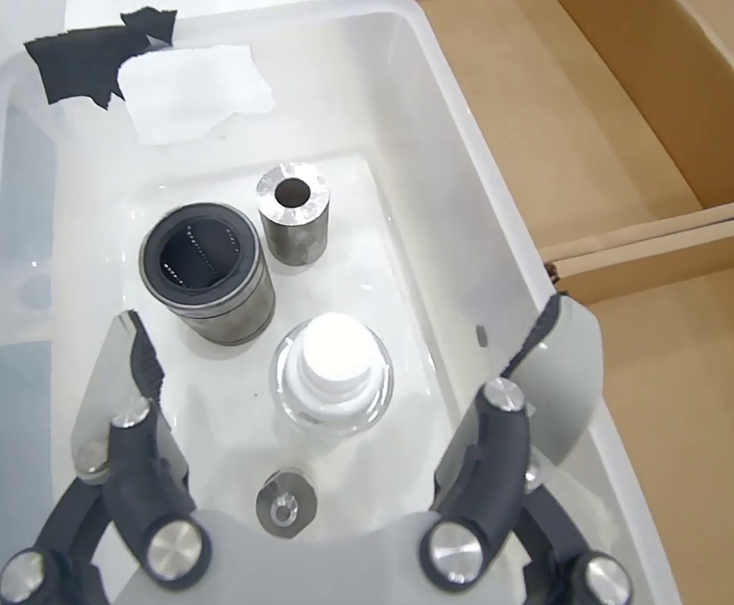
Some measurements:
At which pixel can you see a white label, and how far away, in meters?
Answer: <196, 92>, 0.184 m
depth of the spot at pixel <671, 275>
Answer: 0.229 m or so.
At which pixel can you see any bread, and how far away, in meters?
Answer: I don't see the bread anywhere in the frame.
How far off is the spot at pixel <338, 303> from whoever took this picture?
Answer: I'd say 0.226 m.
